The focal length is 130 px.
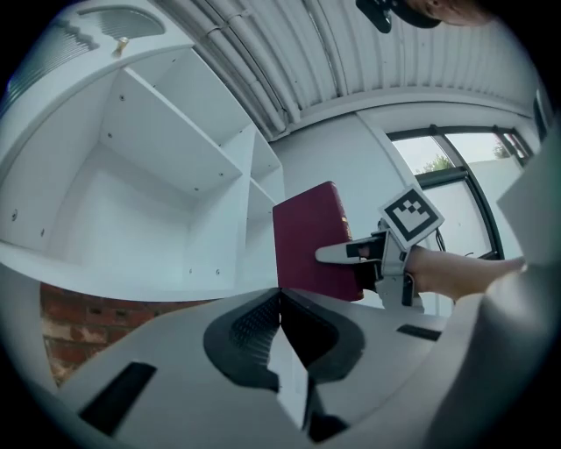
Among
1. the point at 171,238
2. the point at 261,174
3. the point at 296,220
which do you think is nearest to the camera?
the point at 296,220

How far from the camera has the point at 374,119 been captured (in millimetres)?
963

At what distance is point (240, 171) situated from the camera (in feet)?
1.153

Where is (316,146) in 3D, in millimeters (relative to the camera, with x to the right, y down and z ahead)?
(330, -716, 1084)

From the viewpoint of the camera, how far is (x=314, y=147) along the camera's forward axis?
109.0 cm

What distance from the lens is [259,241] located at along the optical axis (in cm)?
60.1

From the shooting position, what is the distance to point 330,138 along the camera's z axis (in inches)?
41.30

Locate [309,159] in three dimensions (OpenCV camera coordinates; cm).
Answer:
(25.3, -56.6, 106.7)

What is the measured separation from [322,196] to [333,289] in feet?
0.563

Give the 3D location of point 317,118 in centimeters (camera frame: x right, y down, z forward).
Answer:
(37.0, -105.7, 109.3)

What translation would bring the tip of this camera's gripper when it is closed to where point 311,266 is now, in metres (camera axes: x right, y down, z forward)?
(0.048, 0.023, 0.121)

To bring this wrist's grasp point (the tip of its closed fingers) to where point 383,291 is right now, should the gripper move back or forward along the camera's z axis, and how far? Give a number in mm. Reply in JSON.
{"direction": "forward", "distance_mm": 33}

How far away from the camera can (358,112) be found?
0.995m

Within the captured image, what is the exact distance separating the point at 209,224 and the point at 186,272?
6.74 inches

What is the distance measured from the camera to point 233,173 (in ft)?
1.161

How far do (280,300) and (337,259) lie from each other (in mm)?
123

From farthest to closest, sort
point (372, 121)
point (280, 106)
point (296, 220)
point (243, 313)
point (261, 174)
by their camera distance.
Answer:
1. point (280, 106)
2. point (372, 121)
3. point (261, 174)
4. point (296, 220)
5. point (243, 313)

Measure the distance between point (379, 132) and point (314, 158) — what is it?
2.056 ft

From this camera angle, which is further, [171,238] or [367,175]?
[367,175]

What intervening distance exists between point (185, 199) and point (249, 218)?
30.1 cm

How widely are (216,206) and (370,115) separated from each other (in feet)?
5.195

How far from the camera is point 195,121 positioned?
418mm

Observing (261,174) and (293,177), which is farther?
(293,177)

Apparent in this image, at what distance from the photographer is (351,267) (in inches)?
7.48

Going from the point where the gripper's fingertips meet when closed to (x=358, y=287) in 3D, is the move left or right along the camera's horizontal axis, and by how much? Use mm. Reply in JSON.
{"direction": "right", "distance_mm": 114}

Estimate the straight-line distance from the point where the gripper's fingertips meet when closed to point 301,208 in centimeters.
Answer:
18.6

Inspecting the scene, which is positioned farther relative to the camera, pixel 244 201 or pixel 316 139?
pixel 316 139
